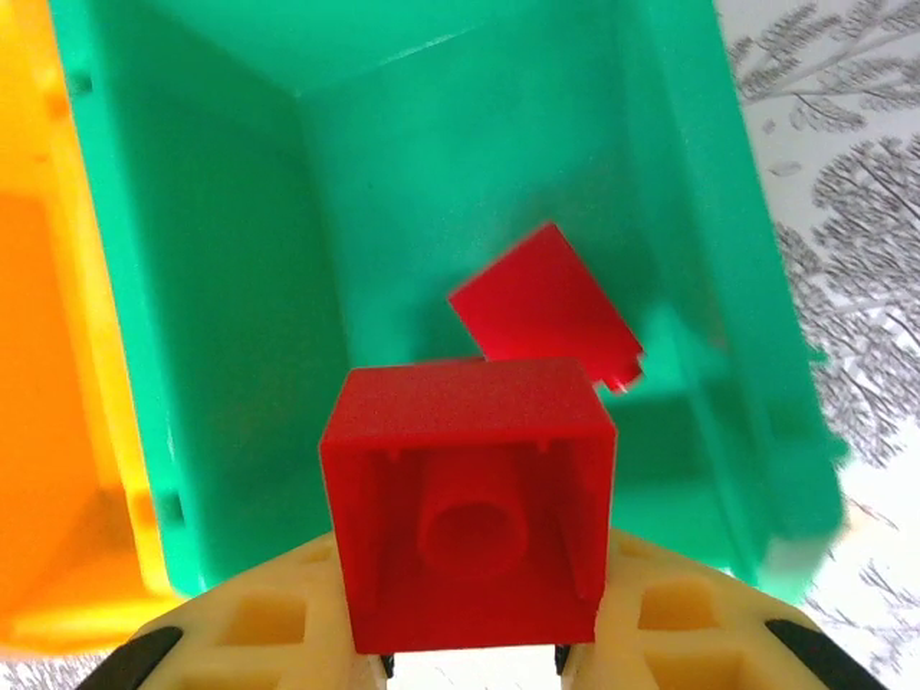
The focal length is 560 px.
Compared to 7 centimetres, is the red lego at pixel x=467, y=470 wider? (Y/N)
N

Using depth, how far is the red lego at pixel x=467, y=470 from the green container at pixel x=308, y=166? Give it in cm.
14.2 centimetres

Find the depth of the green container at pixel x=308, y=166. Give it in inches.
7.2 inches

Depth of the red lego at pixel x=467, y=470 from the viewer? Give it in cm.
7.3 centimetres

